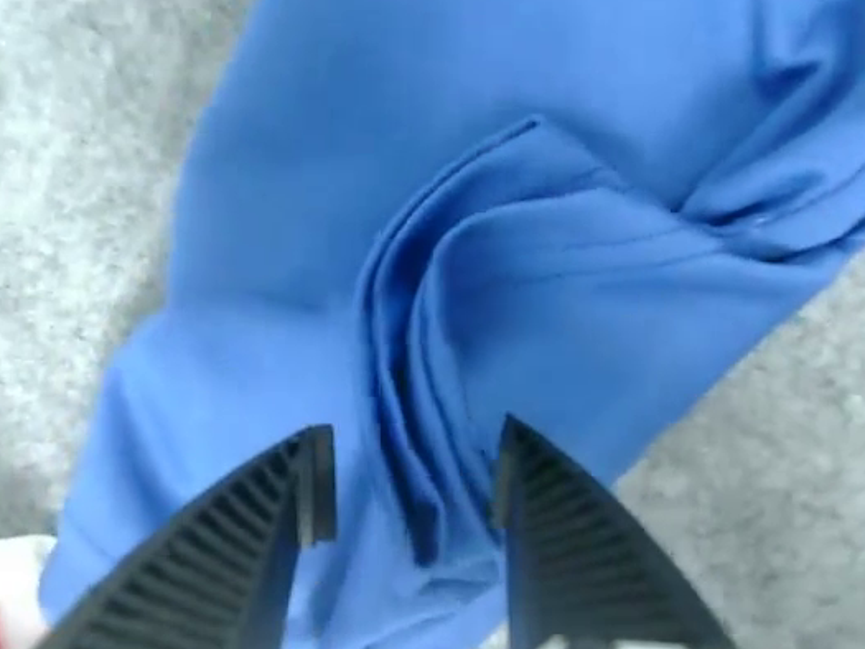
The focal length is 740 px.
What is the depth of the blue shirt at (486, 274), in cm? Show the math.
Actual span: about 12.6 cm
Opposite edges: (182, 171), (737, 360)
Span in pixels = sqrt((737 - 182)^2 + (360 - 171)^2) = 586 px
Depth = focal length * actual span / span in pixels = 740 * 12.6 / 586 = 15.9 cm
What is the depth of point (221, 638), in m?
0.085
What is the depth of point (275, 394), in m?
0.155
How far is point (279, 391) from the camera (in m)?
0.155
